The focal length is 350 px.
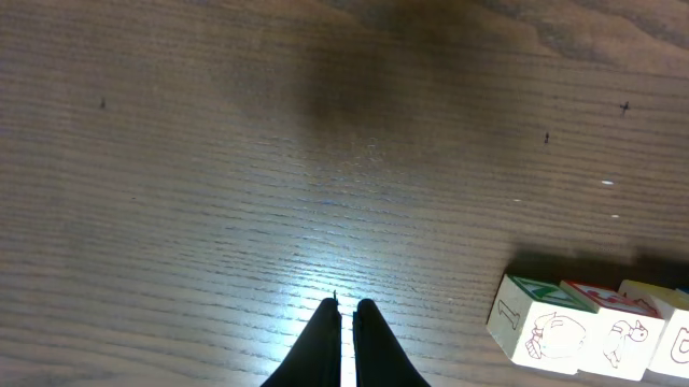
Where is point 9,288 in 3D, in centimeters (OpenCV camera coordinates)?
(-16.3, 4.6, 16.8)

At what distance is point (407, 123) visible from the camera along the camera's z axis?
16.0 centimetres

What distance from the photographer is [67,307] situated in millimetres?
171

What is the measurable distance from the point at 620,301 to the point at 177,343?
215 mm

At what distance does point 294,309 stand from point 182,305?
0.06 metres

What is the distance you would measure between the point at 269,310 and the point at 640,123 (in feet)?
0.65

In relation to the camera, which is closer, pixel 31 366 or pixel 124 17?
pixel 124 17

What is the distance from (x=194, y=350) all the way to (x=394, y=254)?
0.372ft

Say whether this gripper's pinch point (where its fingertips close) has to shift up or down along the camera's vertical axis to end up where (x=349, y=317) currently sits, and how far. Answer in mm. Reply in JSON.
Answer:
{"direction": "down", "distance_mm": 29}

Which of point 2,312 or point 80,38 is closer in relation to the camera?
point 80,38

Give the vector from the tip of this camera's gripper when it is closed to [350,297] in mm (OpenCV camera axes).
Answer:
(3, 18, 79)

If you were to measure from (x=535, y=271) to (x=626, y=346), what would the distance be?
0.04m

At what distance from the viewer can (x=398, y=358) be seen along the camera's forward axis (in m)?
0.06

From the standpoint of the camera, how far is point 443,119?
160 millimetres

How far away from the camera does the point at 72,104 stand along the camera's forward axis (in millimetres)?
153

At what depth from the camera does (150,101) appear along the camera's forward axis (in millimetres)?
154

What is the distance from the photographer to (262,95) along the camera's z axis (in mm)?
155

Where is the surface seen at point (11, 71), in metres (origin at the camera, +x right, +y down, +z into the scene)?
(-0.145, -0.053, 0.150)

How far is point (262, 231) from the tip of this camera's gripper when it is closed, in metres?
0.08

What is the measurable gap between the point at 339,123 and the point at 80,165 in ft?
0.39

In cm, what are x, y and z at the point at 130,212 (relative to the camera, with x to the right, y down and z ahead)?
(-10.2, 0.9, 16.3)

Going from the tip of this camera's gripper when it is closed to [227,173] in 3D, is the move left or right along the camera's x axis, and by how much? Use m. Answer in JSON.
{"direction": "left", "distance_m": 0.054}

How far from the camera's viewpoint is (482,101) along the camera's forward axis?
0.16m

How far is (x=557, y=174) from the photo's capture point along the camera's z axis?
0.546 ft
